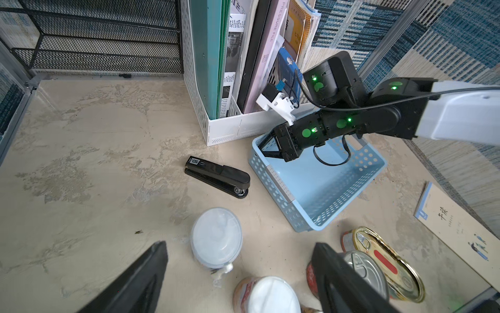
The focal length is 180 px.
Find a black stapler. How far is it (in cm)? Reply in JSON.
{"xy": [230, 179], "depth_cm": 36.1}
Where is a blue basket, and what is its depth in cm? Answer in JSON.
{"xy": [311, 189], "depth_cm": 44.2}
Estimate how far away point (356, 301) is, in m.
0.065
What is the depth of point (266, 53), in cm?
32.2
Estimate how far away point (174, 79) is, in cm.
56.9
